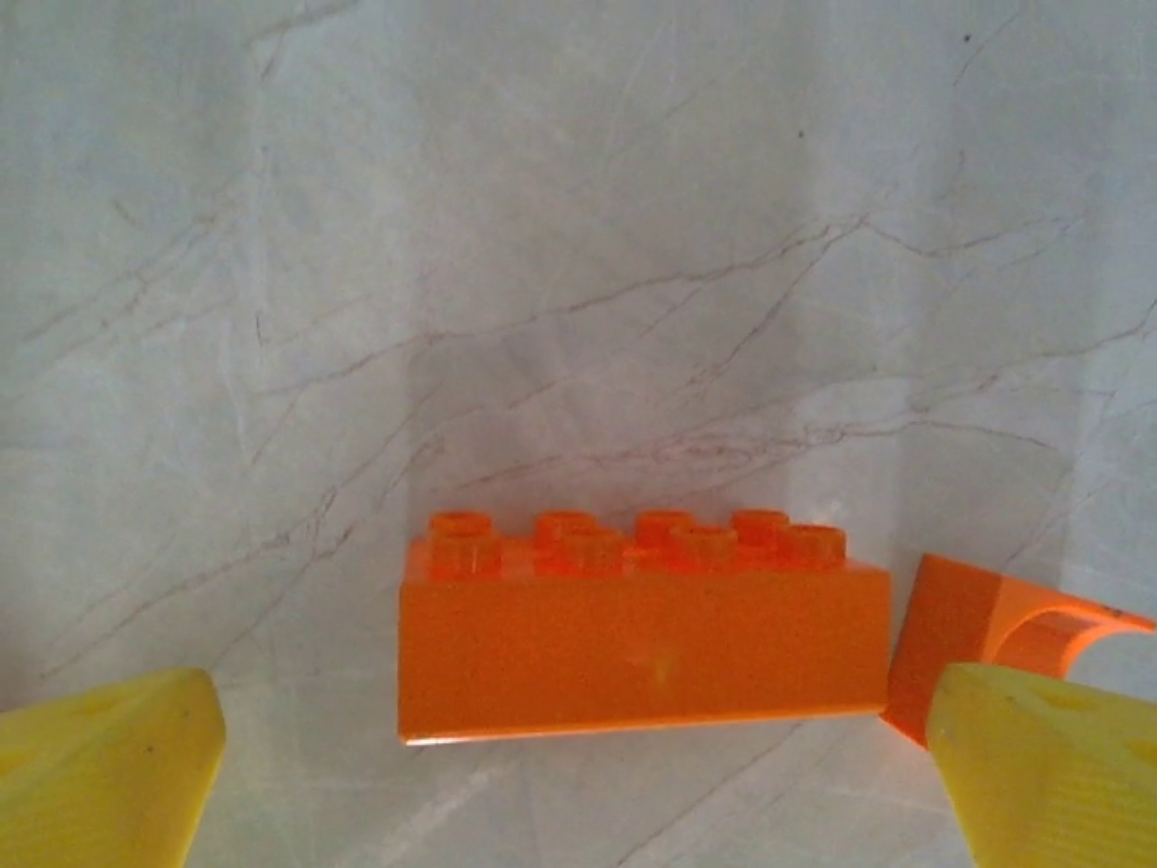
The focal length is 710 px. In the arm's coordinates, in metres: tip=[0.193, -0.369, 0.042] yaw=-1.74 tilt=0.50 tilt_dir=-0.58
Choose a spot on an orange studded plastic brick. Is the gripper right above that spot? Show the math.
Orange studded plastic brick: pixel (575, 624)
Going straight down, the gripper lands at: (574, 704)
Error right in the image ≈ -0.001 m
Error up in the image ≈ 0.012 m
Image right, in the arm's axes = (cos(yaw), sin(yaw)) = (cos(-1.74), sin(-1.74)) = (-0.168, -0.986)
Image up, in the arm's axes = (-sin(yaw), cos(yaw)) = (0.986, -0.168)
Move = error right × image right + error up × image up = -0.001 × (-0.168, -0.986) + 0.012 × (0.986, -0.168) = (0.012, -0.001) m
Target = tip + move = (0.193, -0.369) + (0.012, -0.001) = (0.205, -0.370) m
Distance to move = √(0.012² + (-0.001)²) = 0.012 m
Lined up (within 0.02 m)? 0.012 < 0.02, so yes
